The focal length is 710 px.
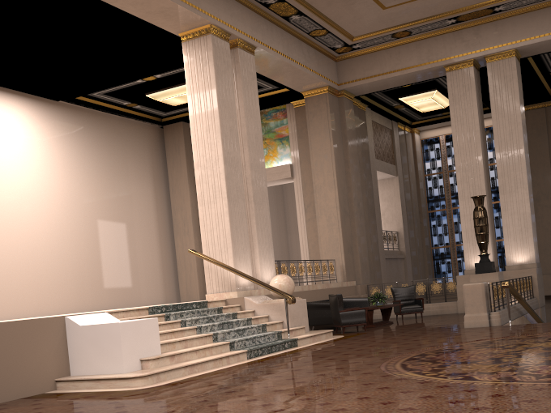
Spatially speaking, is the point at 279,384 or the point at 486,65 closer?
the point at 279,384

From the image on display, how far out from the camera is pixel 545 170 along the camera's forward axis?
23.9m

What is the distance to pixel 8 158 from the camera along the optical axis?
55.0 ft

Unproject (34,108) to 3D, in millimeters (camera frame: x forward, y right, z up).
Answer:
(17772, -5858, 2343)

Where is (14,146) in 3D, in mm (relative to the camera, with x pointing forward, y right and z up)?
(16998, -6094, 1371)

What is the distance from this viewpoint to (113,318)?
10.1m

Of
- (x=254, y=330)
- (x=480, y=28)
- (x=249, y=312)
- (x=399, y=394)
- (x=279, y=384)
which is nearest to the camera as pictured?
(x=399, y=394)

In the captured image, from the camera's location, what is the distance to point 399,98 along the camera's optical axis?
2209 cm

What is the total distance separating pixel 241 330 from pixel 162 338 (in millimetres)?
1834

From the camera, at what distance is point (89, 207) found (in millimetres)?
18909

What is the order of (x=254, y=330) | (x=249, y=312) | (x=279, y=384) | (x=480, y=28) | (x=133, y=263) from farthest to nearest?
(x=133, y=263), (x=480, y=28), (x=249, y=312), (x=254, y=330), (x=279, y=384)

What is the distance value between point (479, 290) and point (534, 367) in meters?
5.93

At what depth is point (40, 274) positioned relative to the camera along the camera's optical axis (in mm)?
16988

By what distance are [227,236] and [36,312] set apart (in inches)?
223

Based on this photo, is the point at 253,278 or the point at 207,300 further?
the point at 207,300

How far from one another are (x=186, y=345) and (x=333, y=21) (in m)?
10.0

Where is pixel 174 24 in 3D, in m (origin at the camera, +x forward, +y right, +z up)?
(14.35, -1.95, 3.48)

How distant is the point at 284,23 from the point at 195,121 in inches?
162

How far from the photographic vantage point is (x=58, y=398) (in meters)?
8.31

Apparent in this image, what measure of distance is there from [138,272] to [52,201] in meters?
3.59

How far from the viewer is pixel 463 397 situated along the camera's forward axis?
5682mm

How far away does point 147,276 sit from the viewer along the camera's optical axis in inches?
811

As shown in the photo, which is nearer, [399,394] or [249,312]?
[399,394]
